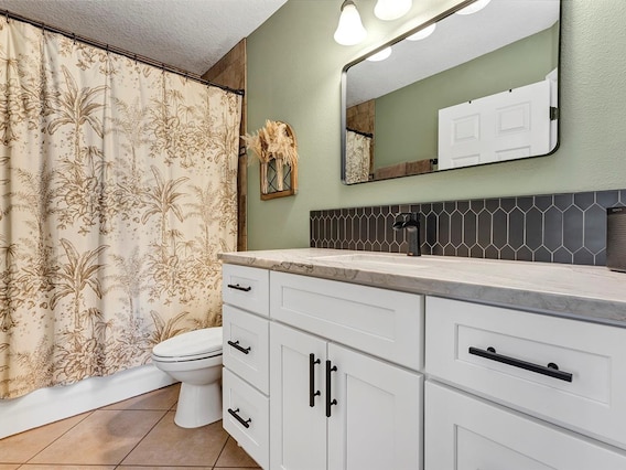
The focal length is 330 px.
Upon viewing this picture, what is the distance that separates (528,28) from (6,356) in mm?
2587

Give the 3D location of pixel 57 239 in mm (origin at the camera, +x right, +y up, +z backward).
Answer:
(-1332, -26, -1773)

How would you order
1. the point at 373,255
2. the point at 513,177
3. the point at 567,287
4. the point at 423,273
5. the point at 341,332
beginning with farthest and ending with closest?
1. the point at 373,255
2. the point at 513,177
3. the point at 341,332
4. the point at 423,273
5. the point at 567,287

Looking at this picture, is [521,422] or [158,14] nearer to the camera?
[521,422]

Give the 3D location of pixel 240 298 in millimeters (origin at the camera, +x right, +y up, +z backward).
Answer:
(-288, -256, -1334)

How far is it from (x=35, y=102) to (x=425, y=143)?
191 centimetres

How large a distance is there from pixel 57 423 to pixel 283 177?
1815 millimetres

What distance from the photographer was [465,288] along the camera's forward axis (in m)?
0.62

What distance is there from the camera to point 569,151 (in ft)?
3.11

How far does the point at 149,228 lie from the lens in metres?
2.07

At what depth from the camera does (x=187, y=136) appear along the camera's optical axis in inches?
87.2

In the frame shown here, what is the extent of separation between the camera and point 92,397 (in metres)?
1.91

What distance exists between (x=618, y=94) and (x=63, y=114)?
7.70ft

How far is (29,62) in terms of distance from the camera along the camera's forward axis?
1680 millimetres

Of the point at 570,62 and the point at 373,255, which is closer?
the point at 570,62

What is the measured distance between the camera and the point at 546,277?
687 mm

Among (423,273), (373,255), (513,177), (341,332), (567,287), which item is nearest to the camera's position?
(567,287)

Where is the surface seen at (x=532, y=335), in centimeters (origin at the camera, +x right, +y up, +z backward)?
(38, -17, -55)

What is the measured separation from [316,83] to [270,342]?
4.64ft

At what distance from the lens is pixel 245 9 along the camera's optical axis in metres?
2.12

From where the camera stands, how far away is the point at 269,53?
222cm

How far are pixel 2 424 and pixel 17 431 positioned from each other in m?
0.08
